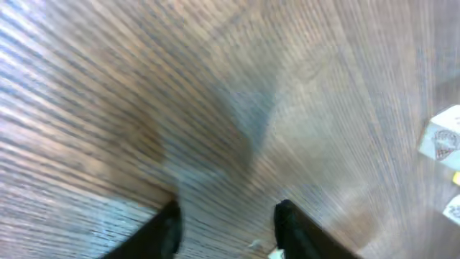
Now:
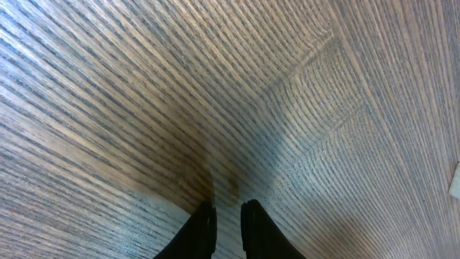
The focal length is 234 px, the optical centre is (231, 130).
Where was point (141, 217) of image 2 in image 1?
[79, 187]
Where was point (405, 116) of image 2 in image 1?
[382, 69]
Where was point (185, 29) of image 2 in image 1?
out of view
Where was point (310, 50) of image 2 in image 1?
out of view
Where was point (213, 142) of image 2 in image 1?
[159, 96]
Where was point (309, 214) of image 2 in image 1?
[278, 176]
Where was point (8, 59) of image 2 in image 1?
out of view
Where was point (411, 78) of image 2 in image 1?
[390, 24]
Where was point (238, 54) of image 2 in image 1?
out of view
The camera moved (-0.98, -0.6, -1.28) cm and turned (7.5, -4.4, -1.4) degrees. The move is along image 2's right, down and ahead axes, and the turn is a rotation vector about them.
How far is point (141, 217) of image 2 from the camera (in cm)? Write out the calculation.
Same point in image 1: (79, 187)
Lens distortion: small
With the camera's turn undone = (79, 187) rotated by (-7.5, 4.4, 1.4) degrees = (96, 214)
Shift in x = 96 - 141 = -45 px
Pixels from centre = 96 - 231 = -135 px
Depth = (focal length · move right - pixels from centre · move ahead) / shift = (234 · (-0.98) - (-135) · (-1.28)) / (-45) = (-229.32 - 172.8) / (-45) = -402.12 / (-45) = 8.9 cm
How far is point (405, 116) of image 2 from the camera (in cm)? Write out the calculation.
Same point in image 1: (382, 69)
Lens distortion: small
With the camera's turn undone = (382, 69) rotated by (-7.5, 4.4, 1.4) degrees = (406, 102)
Shift in y = 102 - 116 = -14 px
Pixels from centre = 102 - 130 = -28 px
Depth = (focal length · move down - pixels from centre · move ahead) / shift = (234 · (-0.6) - (-28) · (-1.28)) / (-14) = (-140.4 - 35.84) / (-14) = -176.24 / (-14) = 12.6 cm
